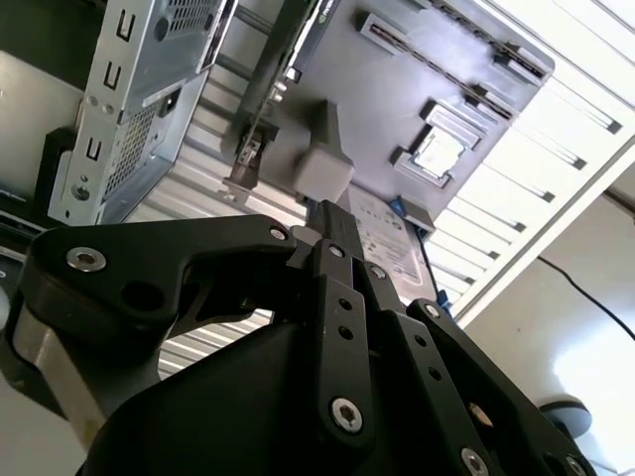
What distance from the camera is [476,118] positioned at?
33.6 cm

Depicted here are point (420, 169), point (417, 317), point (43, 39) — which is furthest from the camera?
point (420, 169)

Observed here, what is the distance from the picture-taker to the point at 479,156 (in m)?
0.356

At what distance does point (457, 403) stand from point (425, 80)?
30.1 centimetres

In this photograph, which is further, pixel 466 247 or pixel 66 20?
pixel 466 247

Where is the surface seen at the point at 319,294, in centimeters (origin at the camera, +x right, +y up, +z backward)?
(0.1, -1.3, -9.1)

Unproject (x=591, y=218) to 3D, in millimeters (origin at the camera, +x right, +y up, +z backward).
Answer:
(925, 62, -1306)

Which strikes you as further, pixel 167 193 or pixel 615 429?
pixel 615 429

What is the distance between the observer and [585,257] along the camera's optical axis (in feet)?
4.580

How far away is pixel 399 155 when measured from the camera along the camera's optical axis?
0.347 m

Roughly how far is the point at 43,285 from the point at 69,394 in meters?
0.019

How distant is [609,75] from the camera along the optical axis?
0.326 metres

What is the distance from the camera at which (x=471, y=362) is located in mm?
101

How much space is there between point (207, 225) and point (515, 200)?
0.368m

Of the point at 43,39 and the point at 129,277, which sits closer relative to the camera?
the point at 129,277

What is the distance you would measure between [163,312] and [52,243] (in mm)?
24

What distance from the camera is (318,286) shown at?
0.311 ft

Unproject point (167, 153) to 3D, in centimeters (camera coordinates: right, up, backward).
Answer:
(-13.5, 7.6, -35.5)

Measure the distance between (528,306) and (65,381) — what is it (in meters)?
1.724

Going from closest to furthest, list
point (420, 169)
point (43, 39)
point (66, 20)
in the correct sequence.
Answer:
point (43, 39), point (66, 20), point (420, 169)

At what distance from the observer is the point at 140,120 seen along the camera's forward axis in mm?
256

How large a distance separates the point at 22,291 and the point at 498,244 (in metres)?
0.425

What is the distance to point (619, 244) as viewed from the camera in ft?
4.484
